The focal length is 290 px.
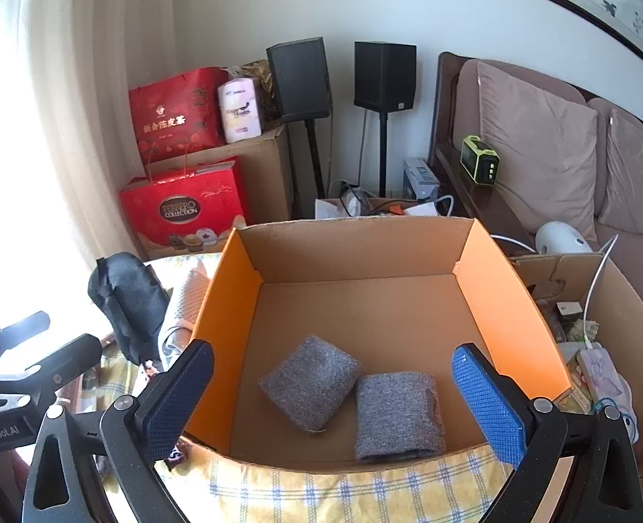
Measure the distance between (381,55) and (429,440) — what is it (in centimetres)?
83.5

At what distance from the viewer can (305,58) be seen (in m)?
0.584

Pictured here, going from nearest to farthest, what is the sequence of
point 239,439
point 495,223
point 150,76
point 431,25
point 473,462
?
1. point 473,462
2. point 239,439
3. point 495,223
4. point 150,76
5. point 431,25

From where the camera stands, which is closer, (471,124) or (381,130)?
(471,124)

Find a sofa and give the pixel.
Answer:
(575, 158)

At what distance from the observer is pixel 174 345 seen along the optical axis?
0.681 ft

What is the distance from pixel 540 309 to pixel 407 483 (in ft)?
0.978

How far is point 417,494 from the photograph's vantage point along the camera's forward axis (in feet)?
0.562

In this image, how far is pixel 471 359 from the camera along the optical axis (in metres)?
0.086

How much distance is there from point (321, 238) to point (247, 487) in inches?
10.85

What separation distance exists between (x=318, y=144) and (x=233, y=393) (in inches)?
32.53

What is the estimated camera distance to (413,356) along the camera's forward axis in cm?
28.1

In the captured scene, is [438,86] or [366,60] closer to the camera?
[366,60]

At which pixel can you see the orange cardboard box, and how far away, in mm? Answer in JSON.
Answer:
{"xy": [504, 294], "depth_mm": 247}

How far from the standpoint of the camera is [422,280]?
0.363 meters

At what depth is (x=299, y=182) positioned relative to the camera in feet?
3.283

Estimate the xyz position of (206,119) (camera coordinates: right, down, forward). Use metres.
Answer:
(-0.277, -0.337, 0.587)

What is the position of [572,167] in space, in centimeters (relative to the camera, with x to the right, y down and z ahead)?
(80.8, -30.4, 62.5)

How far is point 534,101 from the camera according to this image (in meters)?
0.607
